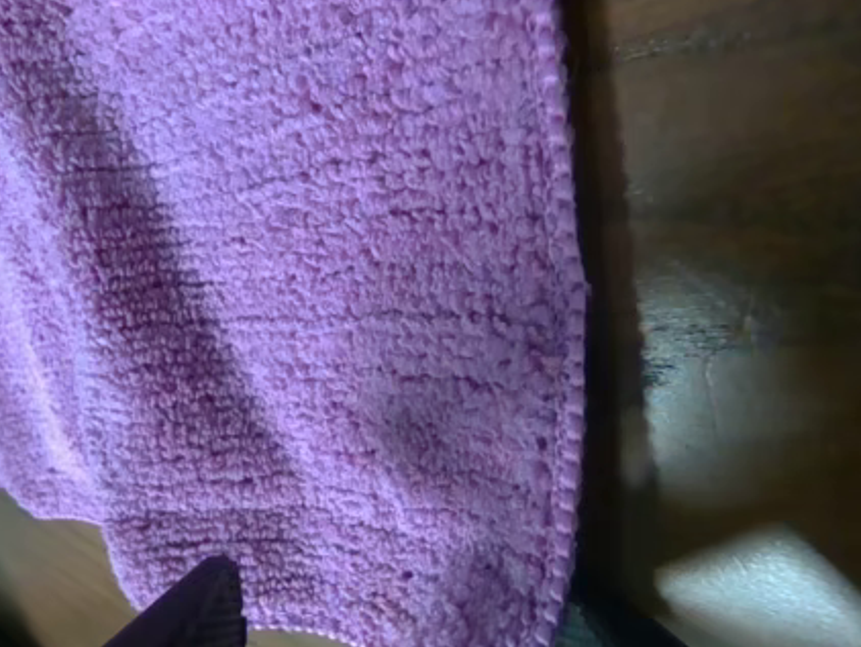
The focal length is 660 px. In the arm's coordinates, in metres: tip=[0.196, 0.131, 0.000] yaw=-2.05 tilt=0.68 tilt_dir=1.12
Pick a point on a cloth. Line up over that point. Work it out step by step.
Cloth: pixel (221, 198)
Going straight down, the gripper lands at: (424, 569)
Offset right in the image ≈ -0.046 m
Offset up in the image ≈ 0.049 m
Image right, in the arm's axes = (cos(yaw), sin(yaw)) = (cos(-2.05), sin(-2.05)) = (-0.461, -0.887)
Image up, in the arm's axes = (-sin(yaw), cos(yaw)) = (0.887, -0.461)
Move = offset right × image right + offset up × image up = -0.046 × (-0.461, -0.887) + 0.049 × (0.887, -0.461) = (0.065, 0.018) m
Target = tip + move = (0.196, 0.131) + (0.065, 0.018) = (0.261, 0.149) m
Distance to move = √(0.065² + 0.018²) = 0.067 m
Lined up already (within 0.02 m)? 0.067 ≥ 0.02, so no
